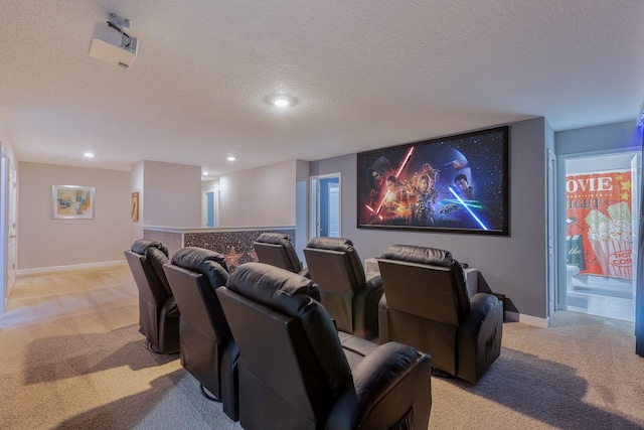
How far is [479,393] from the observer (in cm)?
221

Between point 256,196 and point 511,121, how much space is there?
557cm

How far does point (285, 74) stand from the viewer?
2.52 meters

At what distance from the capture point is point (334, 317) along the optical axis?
3.30m

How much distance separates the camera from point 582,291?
4.96 metres

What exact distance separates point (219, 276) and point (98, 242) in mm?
7423

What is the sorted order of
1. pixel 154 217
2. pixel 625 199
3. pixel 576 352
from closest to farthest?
pixel 576 352
pixel 625 199
pixel 154 217

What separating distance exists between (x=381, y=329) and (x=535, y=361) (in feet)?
4.51

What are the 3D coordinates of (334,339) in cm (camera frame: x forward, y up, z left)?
(128, -52, -5)

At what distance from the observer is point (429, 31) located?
1.92 meters

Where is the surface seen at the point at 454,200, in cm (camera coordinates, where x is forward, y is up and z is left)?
(434, 20, -188)

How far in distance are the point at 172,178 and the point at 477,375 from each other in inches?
260

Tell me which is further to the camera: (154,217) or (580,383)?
(154,217)

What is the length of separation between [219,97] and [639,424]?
13.2 ft

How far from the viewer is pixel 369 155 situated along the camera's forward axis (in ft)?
18.0

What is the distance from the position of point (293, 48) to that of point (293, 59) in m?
0.15

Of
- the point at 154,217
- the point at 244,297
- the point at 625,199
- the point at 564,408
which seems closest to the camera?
the point at 244,297

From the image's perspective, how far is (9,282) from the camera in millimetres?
4941

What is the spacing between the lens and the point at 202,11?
1738 mm

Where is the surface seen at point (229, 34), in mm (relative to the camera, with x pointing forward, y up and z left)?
(1960, 1155, 590)

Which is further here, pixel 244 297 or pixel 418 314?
pixel 418 314

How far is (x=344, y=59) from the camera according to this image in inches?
89.7
